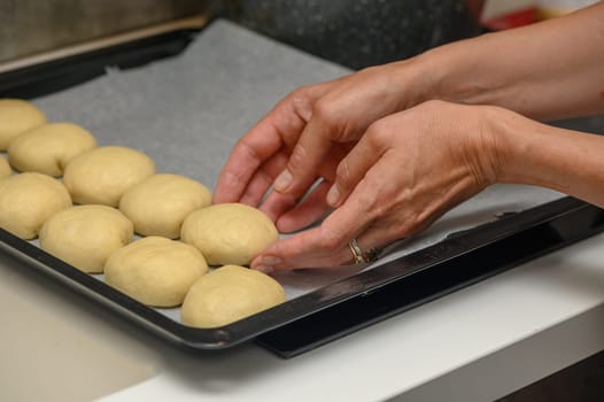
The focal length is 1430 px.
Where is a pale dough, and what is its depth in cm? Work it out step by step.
Location: (230, 296)
Edges: (182, 309), (279, 284)
Span in pixels = √((279 − 182)² + (309 − 284)²) = 100 px
Actual span ≈ 6.0 cm
Distance = focal length × actual span ÷ span in pixels = 1430 × 6.0 ÷ 100 = 85.8 cm
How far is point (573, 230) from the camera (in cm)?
93.7
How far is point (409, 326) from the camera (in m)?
0.851
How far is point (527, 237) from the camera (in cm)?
92.8
